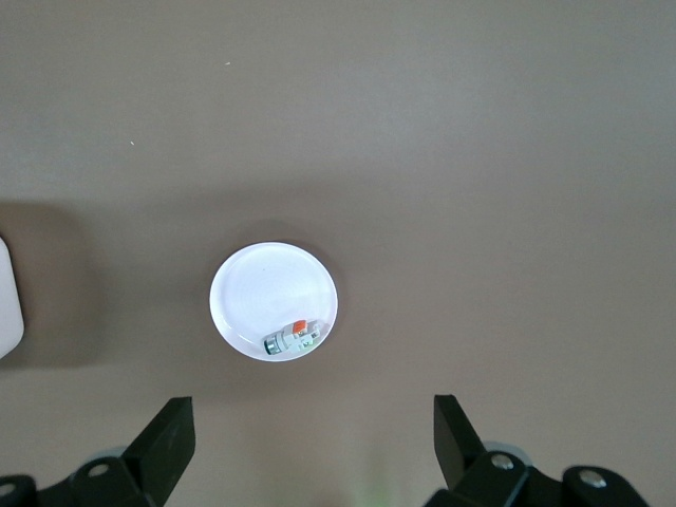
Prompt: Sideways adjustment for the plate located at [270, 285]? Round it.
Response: Left by 0.09 m

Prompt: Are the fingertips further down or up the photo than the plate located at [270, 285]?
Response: Down

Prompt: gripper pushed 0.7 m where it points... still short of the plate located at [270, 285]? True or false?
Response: False

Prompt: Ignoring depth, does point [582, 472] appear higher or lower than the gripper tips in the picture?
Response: Lower

